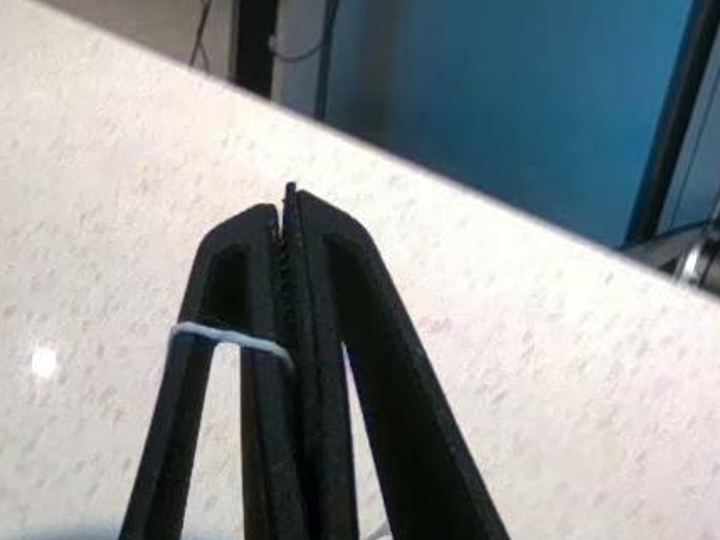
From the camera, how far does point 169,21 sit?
2693 millimetres

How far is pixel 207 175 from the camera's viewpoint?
48.1 cm

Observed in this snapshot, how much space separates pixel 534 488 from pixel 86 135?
0.907 feet

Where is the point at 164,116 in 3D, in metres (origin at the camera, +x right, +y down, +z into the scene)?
(-0.098, -0.076, 0.525)

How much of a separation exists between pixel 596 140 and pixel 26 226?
1.290 m

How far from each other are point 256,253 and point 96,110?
44.0 centimetres

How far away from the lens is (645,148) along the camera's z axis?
158.1 centimetres

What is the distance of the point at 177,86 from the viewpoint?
1.822 ft

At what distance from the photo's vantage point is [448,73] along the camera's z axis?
1.734 m

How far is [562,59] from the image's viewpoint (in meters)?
1.606

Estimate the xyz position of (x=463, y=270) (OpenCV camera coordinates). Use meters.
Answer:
(0.038, 0.000, 0.437)

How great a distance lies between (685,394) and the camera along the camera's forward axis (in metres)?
0.387

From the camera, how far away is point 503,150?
1728 mm

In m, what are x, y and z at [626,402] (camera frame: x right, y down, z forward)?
(0.087, 0.044, 0.378)

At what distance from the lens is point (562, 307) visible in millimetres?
422
